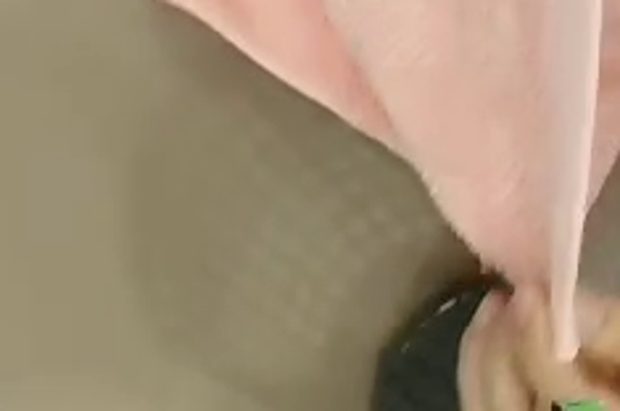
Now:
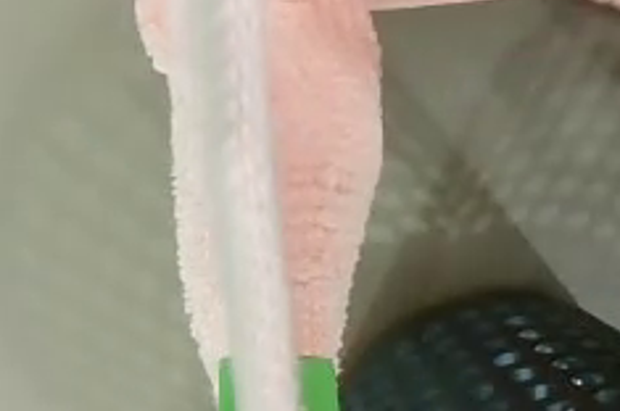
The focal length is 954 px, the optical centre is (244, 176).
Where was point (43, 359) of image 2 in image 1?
[165, 308]
